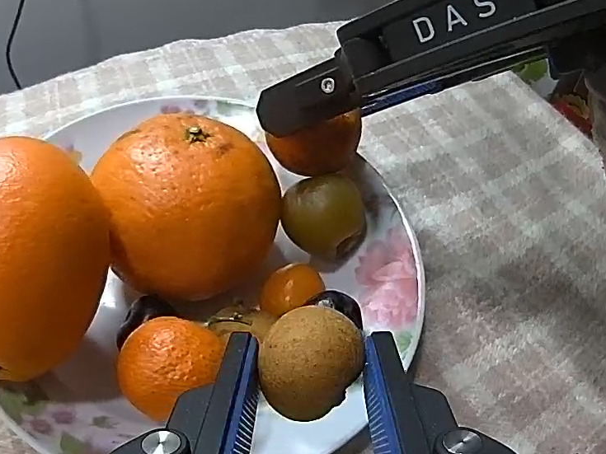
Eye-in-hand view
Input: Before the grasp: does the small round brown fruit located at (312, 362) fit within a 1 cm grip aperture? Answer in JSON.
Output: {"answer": false}
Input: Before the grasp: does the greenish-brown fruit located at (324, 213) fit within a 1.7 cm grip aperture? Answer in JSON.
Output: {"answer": false}
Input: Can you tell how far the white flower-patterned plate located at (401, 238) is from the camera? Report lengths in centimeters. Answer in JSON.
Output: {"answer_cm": 19.7}
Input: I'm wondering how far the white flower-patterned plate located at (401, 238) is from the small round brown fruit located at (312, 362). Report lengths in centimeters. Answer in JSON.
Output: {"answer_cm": 9.9}
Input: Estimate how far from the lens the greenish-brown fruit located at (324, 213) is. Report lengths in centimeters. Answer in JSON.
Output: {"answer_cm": 18.6}
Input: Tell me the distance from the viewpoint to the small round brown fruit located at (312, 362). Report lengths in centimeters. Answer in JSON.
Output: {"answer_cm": 10.8}
